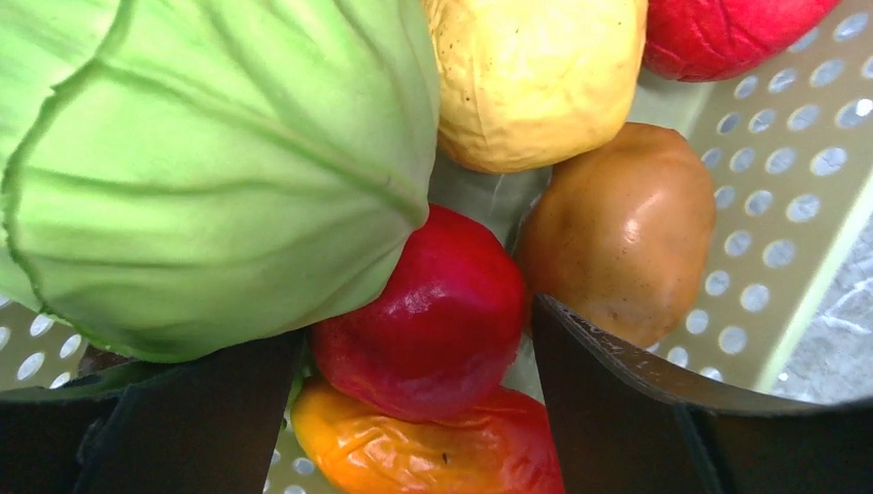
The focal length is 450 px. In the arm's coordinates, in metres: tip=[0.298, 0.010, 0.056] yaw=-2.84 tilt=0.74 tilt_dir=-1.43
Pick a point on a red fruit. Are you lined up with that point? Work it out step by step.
Red fruit: at (422, 340)
Spot straight below the gripper: (417, 301)
Error right in the picture ≈ 0.000 m
Error up in the picture ≈ -0.007 m
Picture right, in the arm's axes = (cos(yaw), sin(yaw)) = (cos(-2.84), sin(-2.84)) = (-0.955, -0.297)
Picture up, in the arm's axes = (-sin(yaw), cos(yaw)) = (0.297, -0.955)
Move = error right × picture right + error up × picture up = 0.000 × (-0.955, -0.297) + (-0.007) × (0.297, -0.955) = (-0.002, 0.007) m
New position = tip + move = (0.298, 0.010) + (-0.002, 0.007) = (0.296, 0.017) m
Length of the move = √((-0.002)² + 0.007²) = 0.007 m
Lined up (within 0.02 m)? 0.007 < 0.02, so yes
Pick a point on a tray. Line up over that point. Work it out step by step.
Tray: at (782, 206)
Spot straight below the gripper: (417, 301)
Error right in the picture ≈ 0.114 m
Error up in the picture ≈ 0.033 m
Picture right, in the arm's axes = (cos(yaw), sin(yaw)) = (cos(-2.84), sin(-2.84)) = (-0.955, -0.297)
Picture up, in the arm's axes = (-sin(yaw), cos(yaw)) = (0.297, -0.955)
Move = error right × picture right + error up × picture up = 0.114 × (-0.955, -0.297) + 0.033 × (0.297, -0.955) = (-0.099, -0.065) m
New position = tip + move = (0.298, 0.010) + (-0.099, -0.065) = (0.199, -0.055) m
Length of the move = √((-0.099)² + (-0.065)²) = 0.118 m
Lined up already (within 0.02 m)? 0.118 ≥ 0.02, so no
